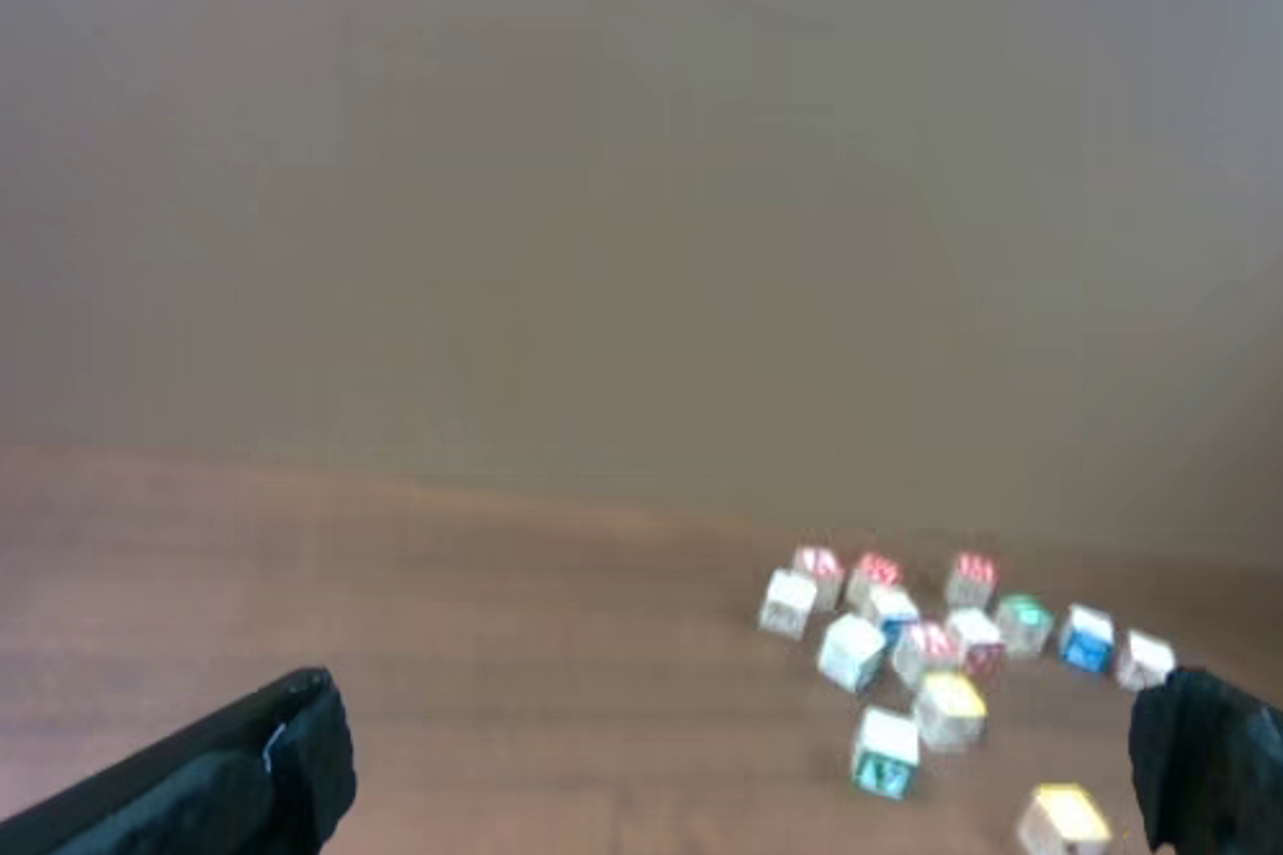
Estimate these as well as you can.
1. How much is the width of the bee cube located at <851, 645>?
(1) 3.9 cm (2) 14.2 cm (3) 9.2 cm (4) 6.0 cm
1
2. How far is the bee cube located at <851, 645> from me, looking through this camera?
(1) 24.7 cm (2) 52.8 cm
2
